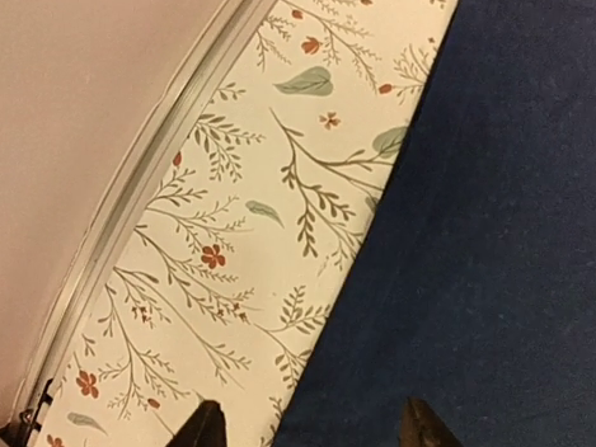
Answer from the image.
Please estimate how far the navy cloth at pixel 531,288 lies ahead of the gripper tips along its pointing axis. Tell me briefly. I'd say 120 millimetres.
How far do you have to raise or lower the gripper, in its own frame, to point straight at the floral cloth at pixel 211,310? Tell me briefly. Shift 72 millimetres down.
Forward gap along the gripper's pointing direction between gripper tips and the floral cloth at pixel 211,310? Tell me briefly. 125 millimetres along the approach axis.
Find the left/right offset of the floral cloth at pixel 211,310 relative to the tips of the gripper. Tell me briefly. For the floral cloth at pixel 211,310: 58 millimetres left.
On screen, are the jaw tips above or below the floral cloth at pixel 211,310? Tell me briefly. The jaw tips appear below the floral cloth at pixel 211,310 in the picture.
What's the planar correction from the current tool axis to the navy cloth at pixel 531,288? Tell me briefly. Move 127 millimetres right and 56 millimetres down.
